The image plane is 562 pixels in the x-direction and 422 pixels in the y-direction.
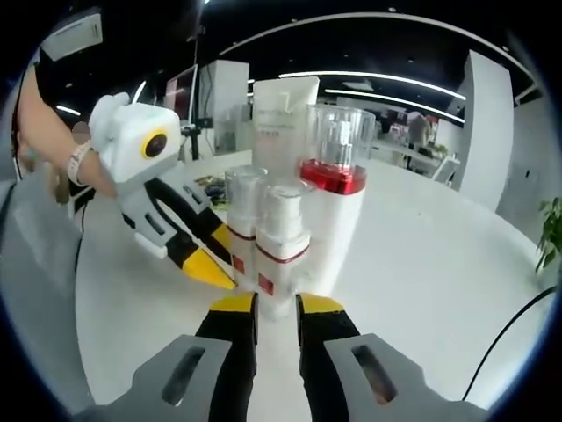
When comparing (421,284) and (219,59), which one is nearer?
(421,284)

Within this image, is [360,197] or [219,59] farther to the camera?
[219,59]

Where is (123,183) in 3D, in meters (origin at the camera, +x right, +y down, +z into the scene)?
(-0.126, -0.023, 0.112)

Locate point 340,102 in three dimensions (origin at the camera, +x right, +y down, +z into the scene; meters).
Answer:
(1.720, -3.009, 4.287)

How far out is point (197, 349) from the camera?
0.160 ft

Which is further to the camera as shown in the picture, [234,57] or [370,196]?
[234,57]

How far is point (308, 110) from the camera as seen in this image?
4.27 inches

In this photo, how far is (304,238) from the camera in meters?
0.107

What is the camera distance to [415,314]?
0.137 m

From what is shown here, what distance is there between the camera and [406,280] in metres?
0.182

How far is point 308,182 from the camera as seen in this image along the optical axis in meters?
0.110

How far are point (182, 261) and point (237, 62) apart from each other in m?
5.271

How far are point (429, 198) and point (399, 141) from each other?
377.0 centimetres

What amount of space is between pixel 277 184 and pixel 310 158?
0.112 ft

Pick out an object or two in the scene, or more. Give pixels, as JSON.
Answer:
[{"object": "white table", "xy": [457, 264]}]

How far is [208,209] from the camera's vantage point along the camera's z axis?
0.573 ft

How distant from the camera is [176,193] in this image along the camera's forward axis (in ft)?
0.534

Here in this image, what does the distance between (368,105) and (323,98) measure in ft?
4.164
